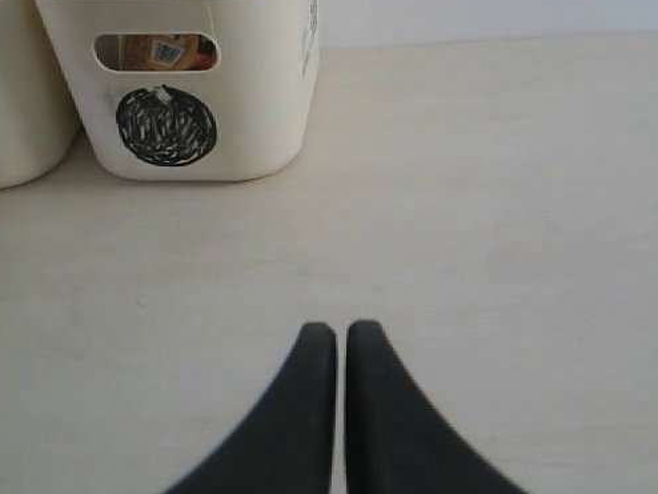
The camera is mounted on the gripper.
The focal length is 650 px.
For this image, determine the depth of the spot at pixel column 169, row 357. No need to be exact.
Around 36 cm
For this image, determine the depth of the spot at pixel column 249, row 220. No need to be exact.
Around 44 cm
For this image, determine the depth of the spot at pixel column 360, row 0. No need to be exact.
Around 63 cm
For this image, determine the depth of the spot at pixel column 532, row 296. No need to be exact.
Around 37 cm
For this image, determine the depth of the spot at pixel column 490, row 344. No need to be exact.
Around 35 cm
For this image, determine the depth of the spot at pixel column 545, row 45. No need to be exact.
Around 64 cm
